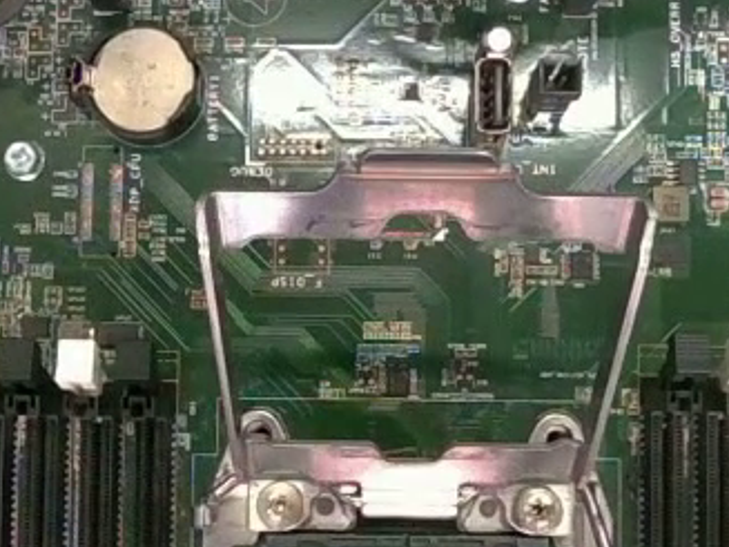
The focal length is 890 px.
### Please report the distance between the lens and pixel (266, 90). [centimeters] Digits only.
17.4

### i need the depth for the round coin battery at (139, 81)
[centimeters] Digits only.
16.8

### Estimate the distance between the camera and the cpu cover at (302, 215). [centimeters] Digits only.
16.8

### What's the length of the vector from the round coin battery at (139, 81) to the cpu cover at (302, 215) (centimeters)? Digits only.
3.9

### Distance, pixel (475, 1) to pixel (266, 90) (centimeters)? Digits only.
4.4

### Camera-to-pixel (475, 1) range (centimeters)? Digits only.
17.6

